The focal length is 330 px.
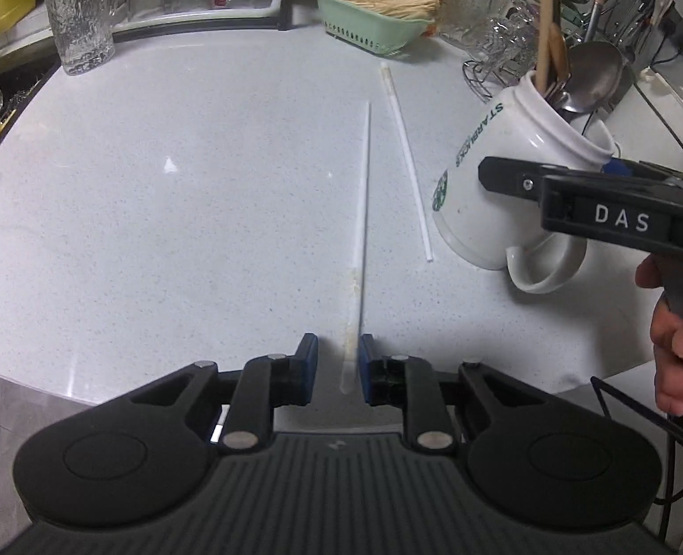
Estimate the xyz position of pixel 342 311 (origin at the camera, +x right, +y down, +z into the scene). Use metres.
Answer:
(0.001, 0.020, 0.200)

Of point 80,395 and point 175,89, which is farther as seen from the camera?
point 175,89

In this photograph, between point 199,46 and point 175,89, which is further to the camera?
point 199,46

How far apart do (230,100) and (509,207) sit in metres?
0.247

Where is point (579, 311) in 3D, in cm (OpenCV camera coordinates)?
(21.1, 3.2, 23.9)

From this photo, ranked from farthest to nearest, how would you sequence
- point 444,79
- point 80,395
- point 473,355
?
point 444,79, point 473,355, point 80,395

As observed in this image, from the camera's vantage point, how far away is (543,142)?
0.139 meters

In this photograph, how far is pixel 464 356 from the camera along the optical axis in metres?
0.203

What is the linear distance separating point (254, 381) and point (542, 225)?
0.376 ft

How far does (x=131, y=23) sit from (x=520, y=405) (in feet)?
1.757

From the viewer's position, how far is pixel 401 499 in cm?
4.6

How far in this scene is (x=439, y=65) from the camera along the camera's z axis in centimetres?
36.3

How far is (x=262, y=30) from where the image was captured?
33.0cm

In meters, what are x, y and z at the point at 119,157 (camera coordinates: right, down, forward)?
(-0.180, -0.095, 0.214)

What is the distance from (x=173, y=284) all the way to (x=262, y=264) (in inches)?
2.26

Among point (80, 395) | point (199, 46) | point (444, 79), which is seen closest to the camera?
point (80, 395)

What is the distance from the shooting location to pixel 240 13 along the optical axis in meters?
0.307

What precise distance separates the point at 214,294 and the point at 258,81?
0.723ft

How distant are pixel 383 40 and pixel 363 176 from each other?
0.668 ft

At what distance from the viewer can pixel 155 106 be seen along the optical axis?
0.800 ft

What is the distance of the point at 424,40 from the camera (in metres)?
0.395

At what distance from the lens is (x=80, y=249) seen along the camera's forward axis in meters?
0.178

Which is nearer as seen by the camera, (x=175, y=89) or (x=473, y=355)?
(x=473, y=355)
